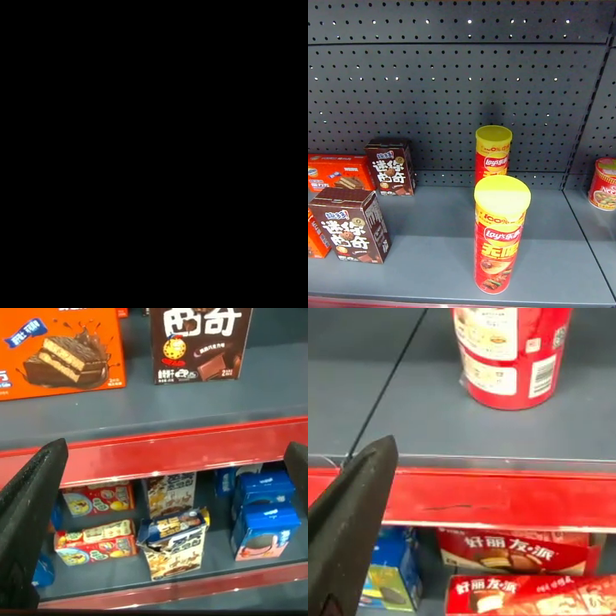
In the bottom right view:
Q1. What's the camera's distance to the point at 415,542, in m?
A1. approx. 0.633 metres

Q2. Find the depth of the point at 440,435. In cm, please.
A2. approx. 27.2 centimetres

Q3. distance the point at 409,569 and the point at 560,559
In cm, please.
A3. approx. 23.5 centimetres

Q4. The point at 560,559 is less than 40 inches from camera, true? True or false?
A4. true

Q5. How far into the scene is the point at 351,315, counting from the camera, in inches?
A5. approx. 17.0 inches

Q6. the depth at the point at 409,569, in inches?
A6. approx. 23.0 inches

